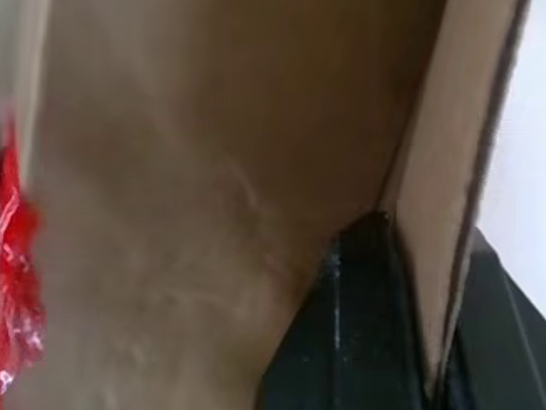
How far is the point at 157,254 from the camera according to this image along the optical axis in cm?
10.0

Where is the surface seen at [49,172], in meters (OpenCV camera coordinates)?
(-0.032, -0.005, 0.098)

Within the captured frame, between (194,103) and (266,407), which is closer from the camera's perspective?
(266,407)

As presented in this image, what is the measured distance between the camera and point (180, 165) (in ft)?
0.32

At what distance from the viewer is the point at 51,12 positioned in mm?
91

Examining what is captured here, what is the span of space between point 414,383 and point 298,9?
5.4 centimetres

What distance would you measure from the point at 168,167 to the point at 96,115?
0.01 m

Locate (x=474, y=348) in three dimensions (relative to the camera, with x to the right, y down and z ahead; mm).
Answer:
(19, 14, 62)

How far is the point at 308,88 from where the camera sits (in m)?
0.10

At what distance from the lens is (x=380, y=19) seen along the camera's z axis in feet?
0.30

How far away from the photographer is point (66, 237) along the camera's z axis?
0.10 meters

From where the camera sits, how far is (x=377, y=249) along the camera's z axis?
76 millimetres

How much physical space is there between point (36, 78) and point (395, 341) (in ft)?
0.21

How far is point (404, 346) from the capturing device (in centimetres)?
6.3

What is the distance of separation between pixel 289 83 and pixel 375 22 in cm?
1.5

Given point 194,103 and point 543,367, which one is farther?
point 194,103

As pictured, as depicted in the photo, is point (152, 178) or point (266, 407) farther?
point (152, 178)

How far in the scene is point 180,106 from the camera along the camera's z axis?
0.311 feet

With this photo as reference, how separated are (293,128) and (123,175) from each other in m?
0.03

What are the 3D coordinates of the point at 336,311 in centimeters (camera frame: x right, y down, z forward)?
(0.6, 1.1, 6.7)
